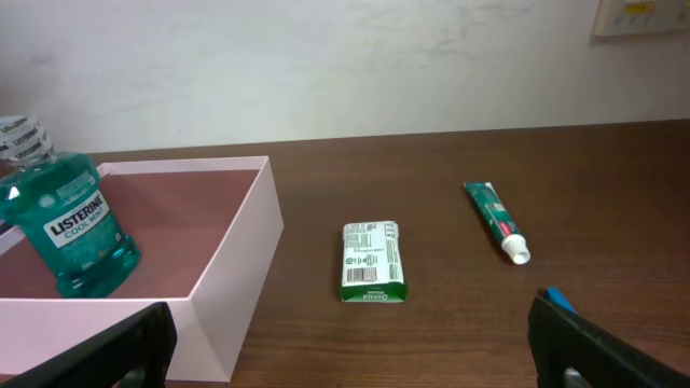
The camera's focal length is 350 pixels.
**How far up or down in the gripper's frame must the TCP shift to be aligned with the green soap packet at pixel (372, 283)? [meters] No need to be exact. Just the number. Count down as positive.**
+0.12

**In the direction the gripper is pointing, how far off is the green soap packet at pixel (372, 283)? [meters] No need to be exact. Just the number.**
0.16

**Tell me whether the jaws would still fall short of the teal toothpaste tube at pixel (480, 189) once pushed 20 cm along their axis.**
Yes

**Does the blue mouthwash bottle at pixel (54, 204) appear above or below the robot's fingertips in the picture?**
Above

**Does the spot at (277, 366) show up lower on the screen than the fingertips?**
Yes

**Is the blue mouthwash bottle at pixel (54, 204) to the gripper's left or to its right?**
left

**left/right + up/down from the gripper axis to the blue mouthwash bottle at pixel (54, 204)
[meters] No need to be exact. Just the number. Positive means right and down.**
-0.24, +0.06

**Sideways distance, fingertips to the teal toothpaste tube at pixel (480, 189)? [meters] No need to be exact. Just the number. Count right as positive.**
+0.16

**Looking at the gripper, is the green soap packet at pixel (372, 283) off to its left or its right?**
right

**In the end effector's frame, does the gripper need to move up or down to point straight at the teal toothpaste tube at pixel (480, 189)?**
down

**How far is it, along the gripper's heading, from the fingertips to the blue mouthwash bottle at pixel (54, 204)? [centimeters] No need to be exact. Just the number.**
19

